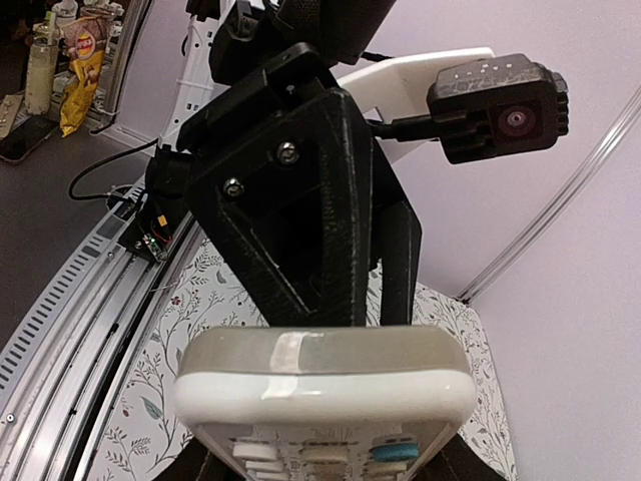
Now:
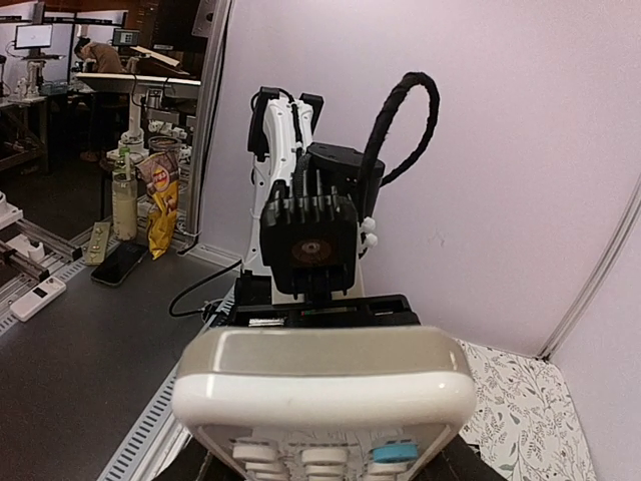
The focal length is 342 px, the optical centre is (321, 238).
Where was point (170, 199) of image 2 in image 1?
[91, 70]
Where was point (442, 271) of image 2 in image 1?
hidden
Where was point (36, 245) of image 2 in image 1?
out of view
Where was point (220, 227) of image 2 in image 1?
[142, 108]
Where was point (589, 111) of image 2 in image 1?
[563, 68]
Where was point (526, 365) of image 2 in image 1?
[447, 304]
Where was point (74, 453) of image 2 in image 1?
out of view
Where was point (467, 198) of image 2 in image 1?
hidden
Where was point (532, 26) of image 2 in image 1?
out of view
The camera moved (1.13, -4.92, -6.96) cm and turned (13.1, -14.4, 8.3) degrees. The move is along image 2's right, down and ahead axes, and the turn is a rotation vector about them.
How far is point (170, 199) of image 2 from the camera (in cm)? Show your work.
In image 1: (91, 70)
Lens distortion: too large to triangulate
Depth by eye ≈ 76.5 cm
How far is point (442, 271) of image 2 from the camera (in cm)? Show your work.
In image 1: hidden, so can't triangulate
Depth by eye ≈ 76.6 cm
